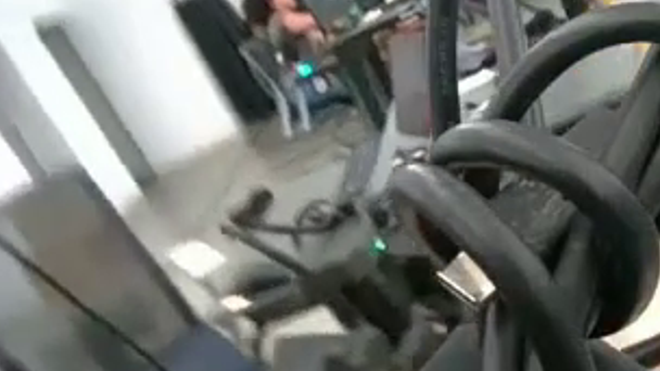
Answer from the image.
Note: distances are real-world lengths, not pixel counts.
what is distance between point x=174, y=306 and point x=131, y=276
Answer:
Roughly 14.7 cm.
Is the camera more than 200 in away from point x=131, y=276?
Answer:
No.
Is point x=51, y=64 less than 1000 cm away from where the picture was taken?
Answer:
Yes.
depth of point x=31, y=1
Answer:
Roughly 578.2 cm.
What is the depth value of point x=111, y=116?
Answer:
Roughly 604.2 cm.
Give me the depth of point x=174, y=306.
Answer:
Roughly 214.9 cm.
